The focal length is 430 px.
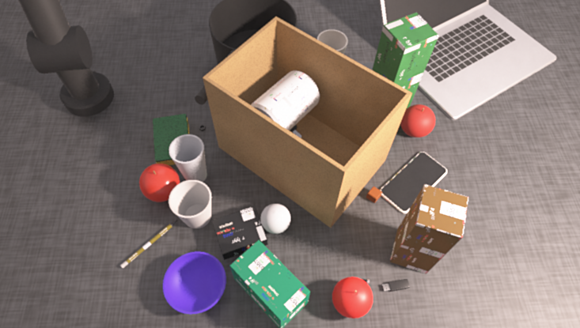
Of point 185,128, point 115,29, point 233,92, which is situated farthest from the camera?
point 115,29

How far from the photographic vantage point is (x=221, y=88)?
731 millimetres

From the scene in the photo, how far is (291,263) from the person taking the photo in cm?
80.1

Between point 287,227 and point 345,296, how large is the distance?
0.17 meters

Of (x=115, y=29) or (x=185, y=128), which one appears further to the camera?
(x=115, y=29)

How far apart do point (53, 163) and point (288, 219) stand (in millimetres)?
521

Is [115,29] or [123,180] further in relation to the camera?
[115,29]

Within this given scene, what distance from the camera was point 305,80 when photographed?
0.84 m

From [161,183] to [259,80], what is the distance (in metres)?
0.29

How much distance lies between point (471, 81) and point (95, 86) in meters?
0.87

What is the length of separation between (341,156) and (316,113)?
0.12m

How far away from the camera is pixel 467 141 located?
0.95 meters

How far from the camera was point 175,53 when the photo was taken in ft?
3.52

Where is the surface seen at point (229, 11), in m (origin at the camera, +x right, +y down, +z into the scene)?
(-0.147, -0.369, 1.039)

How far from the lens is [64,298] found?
0.76 meters

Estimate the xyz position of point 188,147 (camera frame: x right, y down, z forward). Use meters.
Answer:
(-0.202, -0.033, 0.850)

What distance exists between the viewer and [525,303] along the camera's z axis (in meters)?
0.77

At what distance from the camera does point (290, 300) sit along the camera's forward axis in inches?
26.98

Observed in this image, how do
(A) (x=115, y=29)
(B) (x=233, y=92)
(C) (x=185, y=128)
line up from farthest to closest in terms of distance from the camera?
(A) (x=115, y=29), (C) (x=185, y=128), (B) (x=233, y=92)

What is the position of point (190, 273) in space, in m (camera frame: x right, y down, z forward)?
(-0.184, 0.202, 0.783)

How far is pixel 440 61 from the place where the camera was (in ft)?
3.46

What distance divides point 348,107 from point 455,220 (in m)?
0.32

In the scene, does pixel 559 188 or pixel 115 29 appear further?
pixel 115 29
